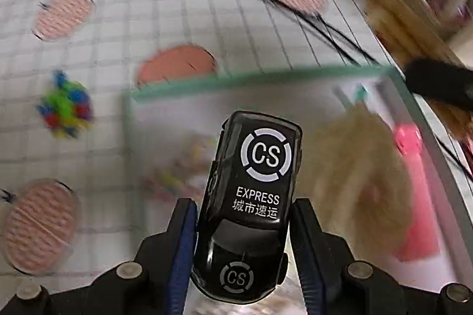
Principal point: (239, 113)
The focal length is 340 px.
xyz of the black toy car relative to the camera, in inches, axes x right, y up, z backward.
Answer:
(0.2, -0.8, -4.1)
